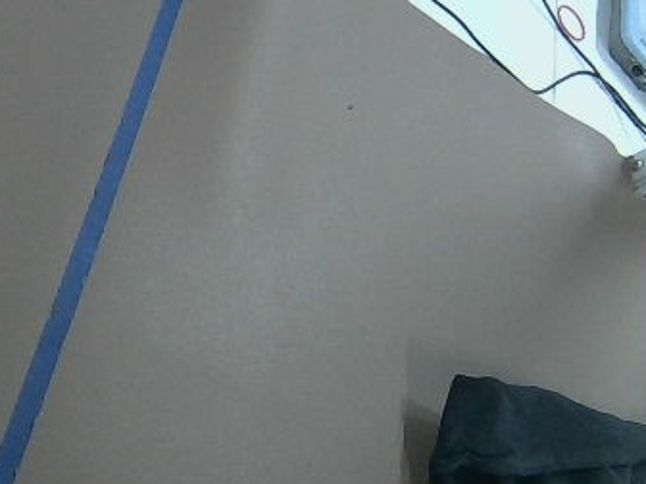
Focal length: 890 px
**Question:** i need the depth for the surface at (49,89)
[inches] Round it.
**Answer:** 16 inches

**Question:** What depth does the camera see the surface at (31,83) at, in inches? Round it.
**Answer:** 16 inches

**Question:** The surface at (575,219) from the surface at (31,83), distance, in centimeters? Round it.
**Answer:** 38 centimeters

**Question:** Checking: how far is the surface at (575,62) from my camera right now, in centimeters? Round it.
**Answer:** 95 centimeters

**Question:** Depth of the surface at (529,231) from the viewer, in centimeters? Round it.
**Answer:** 59 centimeters

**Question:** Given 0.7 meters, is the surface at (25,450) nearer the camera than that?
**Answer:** Yes

